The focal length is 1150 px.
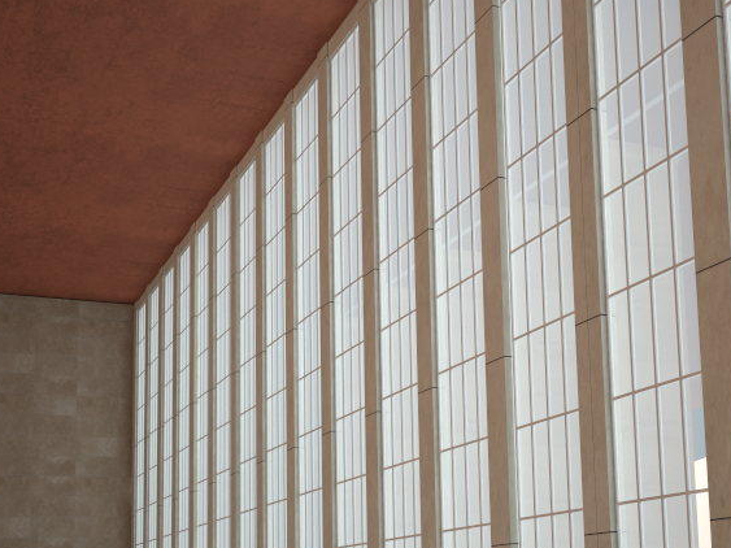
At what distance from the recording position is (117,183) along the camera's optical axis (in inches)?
1728

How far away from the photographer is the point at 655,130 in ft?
58.1

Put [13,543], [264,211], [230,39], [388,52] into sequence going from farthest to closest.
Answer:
[13,543], [264,211], [230,39], [388,52]

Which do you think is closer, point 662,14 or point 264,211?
point 662,14

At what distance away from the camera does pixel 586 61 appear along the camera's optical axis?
19.6m

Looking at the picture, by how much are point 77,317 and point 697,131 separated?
47.1 metres

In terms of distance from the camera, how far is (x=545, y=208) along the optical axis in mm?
20732

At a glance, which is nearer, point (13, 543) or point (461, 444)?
point (461, 444)

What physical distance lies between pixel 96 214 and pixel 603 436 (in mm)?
32959

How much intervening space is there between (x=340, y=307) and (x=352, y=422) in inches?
131

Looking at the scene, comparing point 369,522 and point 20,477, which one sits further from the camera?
point 20,477

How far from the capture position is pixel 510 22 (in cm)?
2280

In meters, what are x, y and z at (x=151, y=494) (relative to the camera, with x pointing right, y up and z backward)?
(-9.96, -10.24, -53.79)

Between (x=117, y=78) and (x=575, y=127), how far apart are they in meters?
19.4

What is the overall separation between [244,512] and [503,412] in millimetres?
18965

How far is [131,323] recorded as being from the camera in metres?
60.3

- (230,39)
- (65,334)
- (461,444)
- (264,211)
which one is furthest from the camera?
(65,334)

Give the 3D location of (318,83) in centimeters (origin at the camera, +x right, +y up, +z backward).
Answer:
(-126, 526, -3363)

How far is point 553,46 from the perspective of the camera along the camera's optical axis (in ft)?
69.1

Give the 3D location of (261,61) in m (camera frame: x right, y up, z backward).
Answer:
(-2.90, 5.97, -34.46)

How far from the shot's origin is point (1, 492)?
2199 inches

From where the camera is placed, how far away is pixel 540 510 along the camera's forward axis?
19.8 meters

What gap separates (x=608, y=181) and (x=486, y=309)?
439 cm
